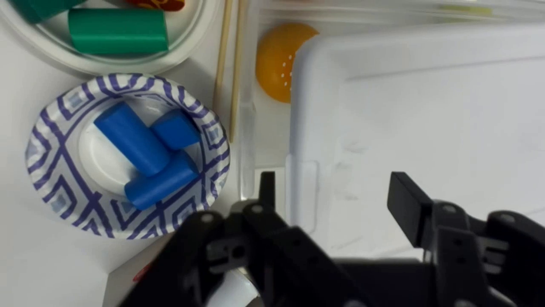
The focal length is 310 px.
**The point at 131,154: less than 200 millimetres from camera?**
nope

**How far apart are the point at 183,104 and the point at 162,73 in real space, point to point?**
39 millimetres

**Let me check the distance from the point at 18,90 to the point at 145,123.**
90 millimetres

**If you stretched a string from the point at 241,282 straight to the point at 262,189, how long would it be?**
199 millimetres

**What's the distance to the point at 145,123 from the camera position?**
268 millimetres

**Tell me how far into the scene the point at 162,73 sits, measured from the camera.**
257 millimetres

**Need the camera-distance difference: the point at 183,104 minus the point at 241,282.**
-65 millimetres

